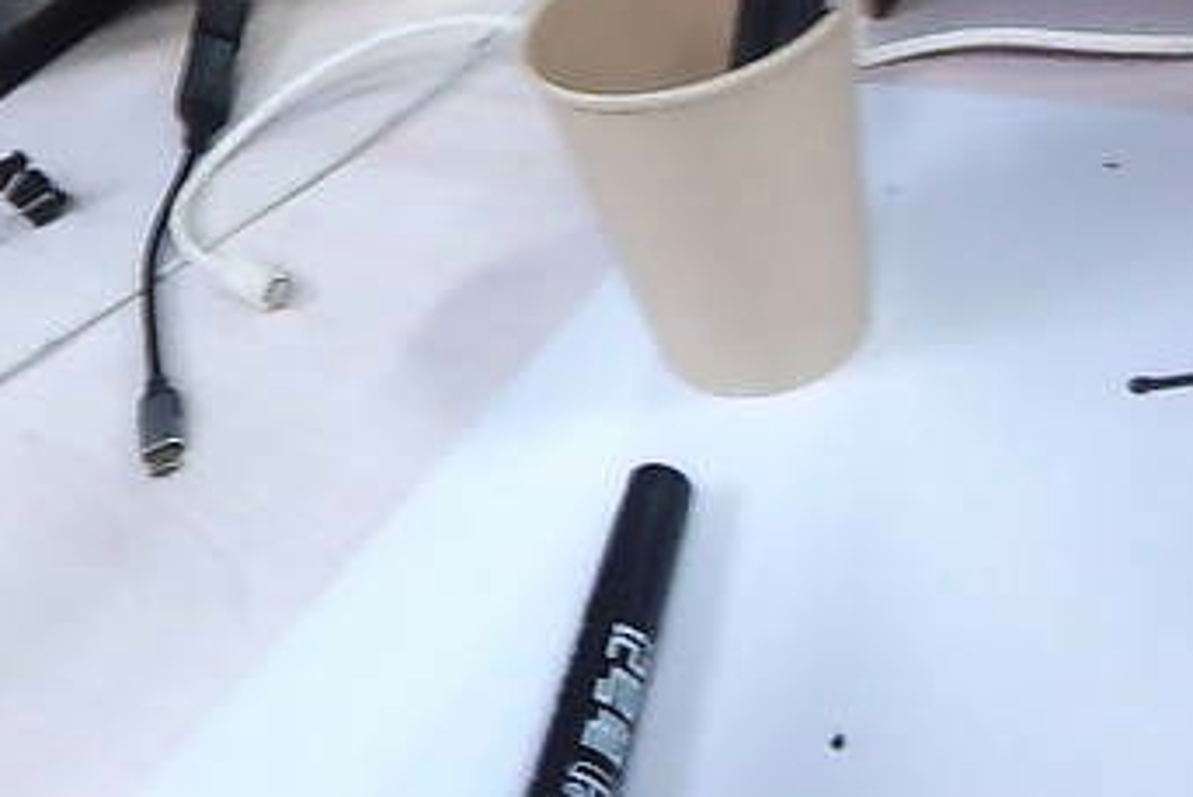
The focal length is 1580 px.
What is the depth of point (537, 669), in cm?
33.2
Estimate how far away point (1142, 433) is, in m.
0.331
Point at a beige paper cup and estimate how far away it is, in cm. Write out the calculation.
Pixel: (721, 182)
Opposite edges: (600, 222), (852, 104)
Size in the image = sqrt((852 - 600)^2 + (222 - 104)^2) = 278 px
Actual size: about 6.2 cm
Depth = focal length * actual size / size in the image = 1580 * 6.2 / 278 = 35.2 cm
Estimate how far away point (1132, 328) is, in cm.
35.5
